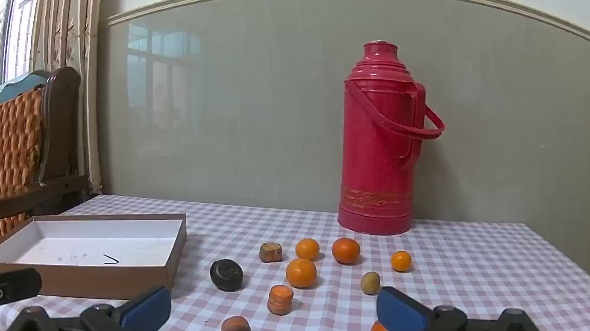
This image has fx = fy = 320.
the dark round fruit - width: 40 millimetres.
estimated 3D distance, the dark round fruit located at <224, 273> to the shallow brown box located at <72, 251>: 292 millimetres.
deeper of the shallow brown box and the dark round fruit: The shallow brown box.
